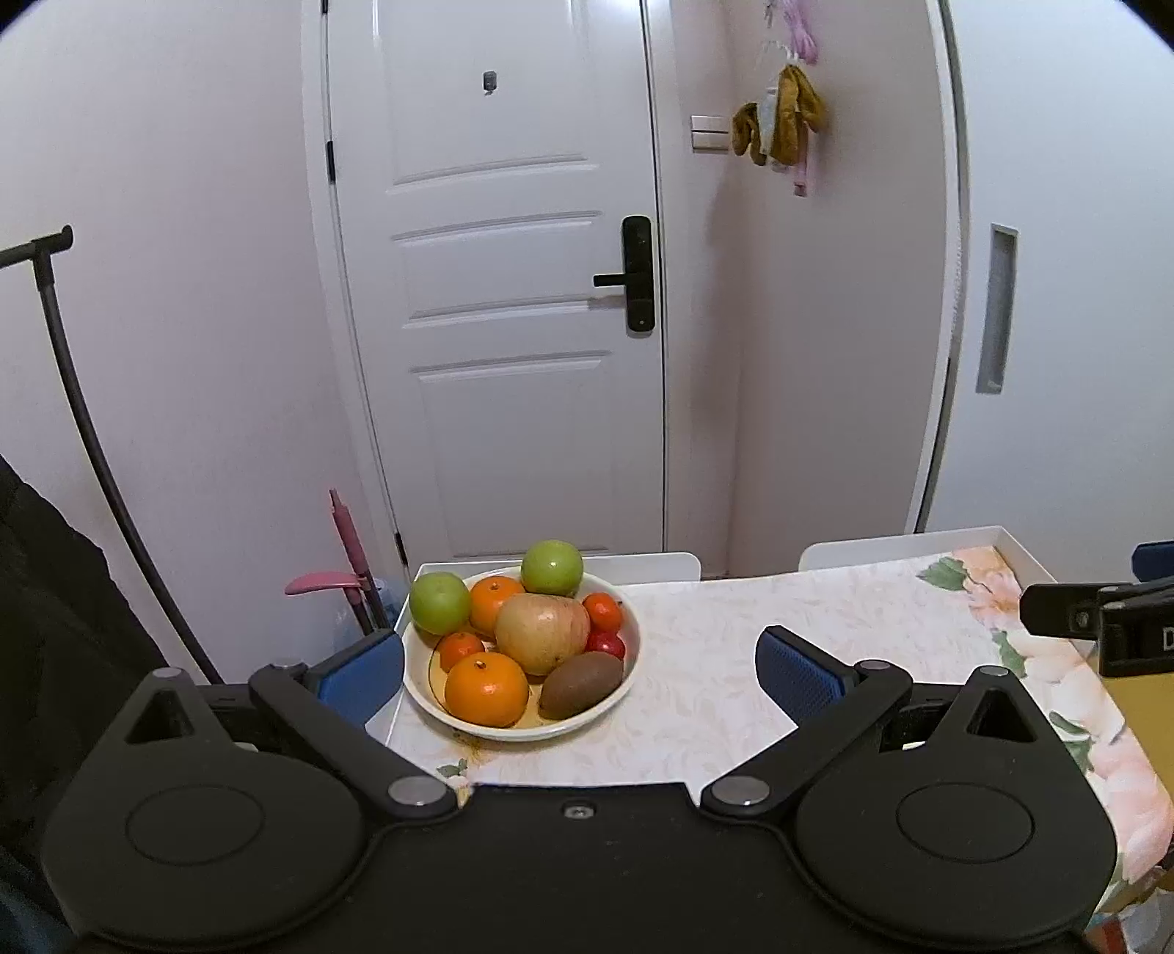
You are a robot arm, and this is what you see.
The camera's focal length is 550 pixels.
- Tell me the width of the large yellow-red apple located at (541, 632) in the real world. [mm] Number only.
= 71
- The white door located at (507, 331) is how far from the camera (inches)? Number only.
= 50
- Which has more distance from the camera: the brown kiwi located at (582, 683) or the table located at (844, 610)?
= table
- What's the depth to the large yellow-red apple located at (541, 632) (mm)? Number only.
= 402
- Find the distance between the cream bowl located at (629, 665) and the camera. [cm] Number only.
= 42
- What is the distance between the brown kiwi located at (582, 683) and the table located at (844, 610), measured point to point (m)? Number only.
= 0.28
